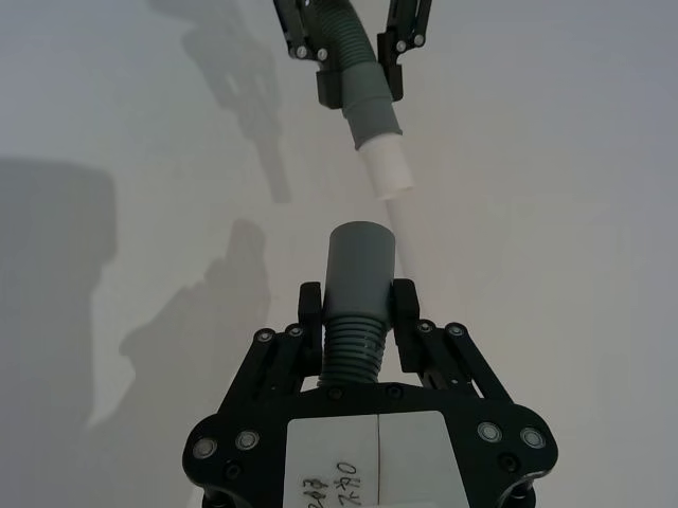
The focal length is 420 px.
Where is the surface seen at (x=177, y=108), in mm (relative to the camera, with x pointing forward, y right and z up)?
(258, -102, 91)

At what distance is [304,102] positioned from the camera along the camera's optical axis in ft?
1.162

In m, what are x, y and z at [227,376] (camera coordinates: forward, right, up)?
(0.236, -0.065, -0.070)

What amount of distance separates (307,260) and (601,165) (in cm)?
32.8

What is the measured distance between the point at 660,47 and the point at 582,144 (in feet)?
0.381

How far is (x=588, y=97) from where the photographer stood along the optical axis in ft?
1.378

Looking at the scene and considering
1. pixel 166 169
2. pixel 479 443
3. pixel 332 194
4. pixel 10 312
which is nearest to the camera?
pixel 479 443

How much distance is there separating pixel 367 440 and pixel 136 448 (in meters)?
0.143

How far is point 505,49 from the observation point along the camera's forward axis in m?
0.425

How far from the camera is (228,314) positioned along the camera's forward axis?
0.245 m

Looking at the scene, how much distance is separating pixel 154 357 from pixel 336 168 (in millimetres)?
216

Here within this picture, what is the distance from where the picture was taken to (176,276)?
227mm

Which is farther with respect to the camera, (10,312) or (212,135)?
(212,135)

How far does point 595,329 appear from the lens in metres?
0.431

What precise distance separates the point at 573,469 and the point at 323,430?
456 millimetres

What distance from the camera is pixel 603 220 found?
0.425 m

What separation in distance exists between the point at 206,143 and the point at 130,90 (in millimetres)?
50

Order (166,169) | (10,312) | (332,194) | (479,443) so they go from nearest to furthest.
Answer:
(479,443), (10,312), (166,169), (332,194)

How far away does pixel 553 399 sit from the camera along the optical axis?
440 mm

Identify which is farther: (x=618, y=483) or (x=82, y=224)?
(x=618, y=483)

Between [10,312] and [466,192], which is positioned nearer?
[10,312]

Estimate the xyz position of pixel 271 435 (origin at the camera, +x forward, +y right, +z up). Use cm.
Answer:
(10.5, -1.8, -4.6)

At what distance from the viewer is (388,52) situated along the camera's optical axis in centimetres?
19.3
